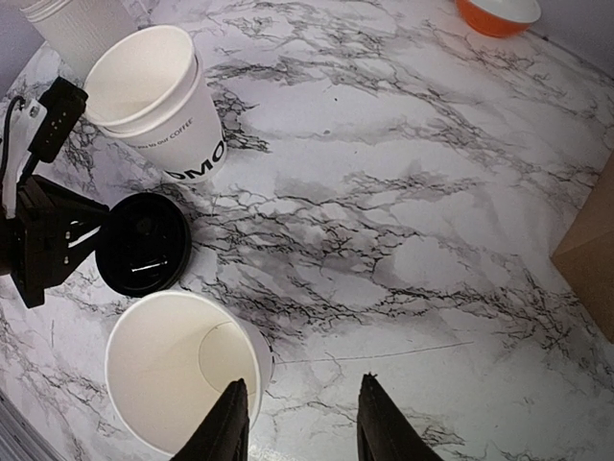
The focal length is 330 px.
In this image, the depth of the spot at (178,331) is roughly two hundred seven millimetres.
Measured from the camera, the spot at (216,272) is two hundred seventy millimetres away.
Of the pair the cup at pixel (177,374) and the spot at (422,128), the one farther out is the spot at (422,128).
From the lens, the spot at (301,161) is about two hundred ninety-one millimetres away.
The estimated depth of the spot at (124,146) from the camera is three hundred twenty millimetres.
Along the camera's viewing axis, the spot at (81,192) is three hundred twelve millimetres out.
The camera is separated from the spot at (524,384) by two hundred fourteen millimetres.
